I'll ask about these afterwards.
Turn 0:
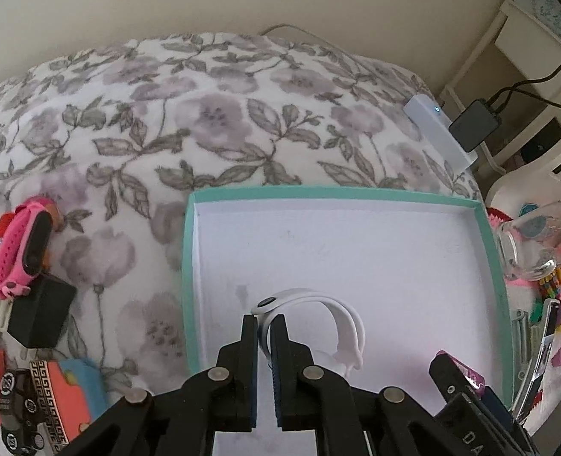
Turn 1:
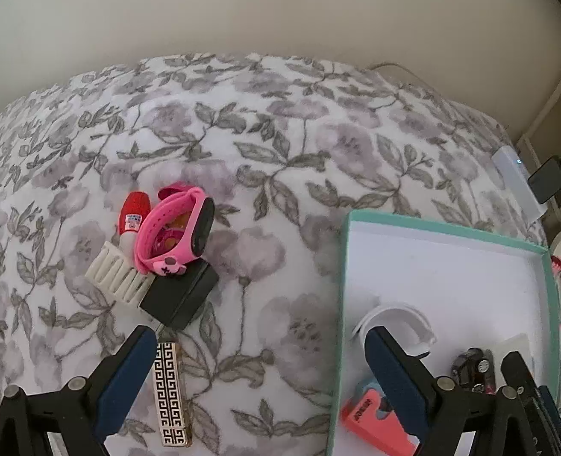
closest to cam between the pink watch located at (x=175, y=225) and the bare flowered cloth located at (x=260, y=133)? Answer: I'd say the pink watch.
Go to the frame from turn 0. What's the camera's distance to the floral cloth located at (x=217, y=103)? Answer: It's roughly 23.2 centimetres from the lens.
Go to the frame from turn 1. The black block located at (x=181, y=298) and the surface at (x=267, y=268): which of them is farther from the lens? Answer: The surface at (x=267, y=268) is farther.
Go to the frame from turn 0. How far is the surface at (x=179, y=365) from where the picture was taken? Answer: It's 14.1 centimetres away.
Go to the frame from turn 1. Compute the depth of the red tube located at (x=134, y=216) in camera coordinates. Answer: 18.8 centimetres or so.
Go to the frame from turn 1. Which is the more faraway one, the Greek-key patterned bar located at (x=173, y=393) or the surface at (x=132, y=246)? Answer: The surface at (x=132, y=246) sits farther back.
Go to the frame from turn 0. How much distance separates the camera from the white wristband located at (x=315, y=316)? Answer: The camera is 16.8 centimetres from the white wristband located at (x=315, y=316).
